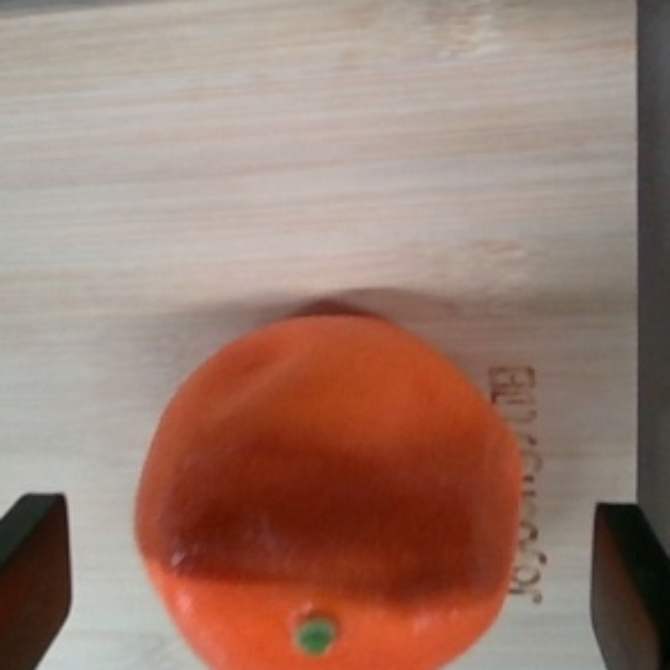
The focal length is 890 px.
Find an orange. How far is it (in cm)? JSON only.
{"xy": [326, 535], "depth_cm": 14.7}
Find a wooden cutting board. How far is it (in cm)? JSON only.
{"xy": [106, 182], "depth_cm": 18.8}
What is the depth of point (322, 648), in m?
0.153
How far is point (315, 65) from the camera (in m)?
0.173
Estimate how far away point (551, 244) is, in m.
0.183
